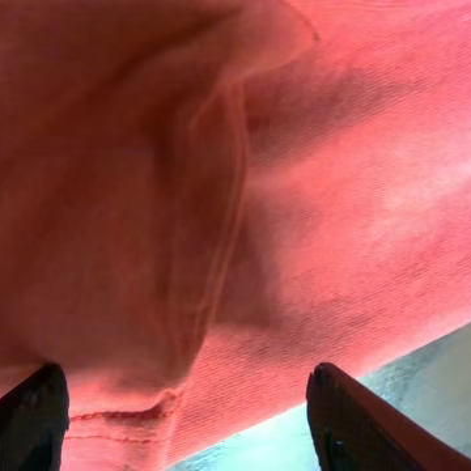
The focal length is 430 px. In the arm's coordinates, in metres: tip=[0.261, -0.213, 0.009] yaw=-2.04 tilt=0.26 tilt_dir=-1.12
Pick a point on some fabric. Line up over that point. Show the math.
Fabric: at (187, 196)
Spot straight below the gripper: (178, 361)
Offset right in the picture: about 0.003 m
Offset up in the picture: about 0.041 m
Picture right, in the arm's axes = (cos(yaw), sin(yaw)) = (cos(-2.04), sin(-2.04)) = (-0.452, -0.892)
Picture up, in the arm's axes = (-sin(yaw), cos(yaw)) = (0.892, -0.452)
Move = offset right * picture right + offset up * picture up = 0.003 * (-0.452, -0.892) + 0.041 * (0.892, -0.452) = (0.035, -0.021) m
New position = tip + move = (0.261, -0.213) + (0.035, -0.021) = (0.296, -0.234) m
Length of the move = sqrt(0.035^2 + (-0.021)^2) = 0.041 m
Lined up before the move (within 0.02 m)? 0.041 >= 0.02, so no
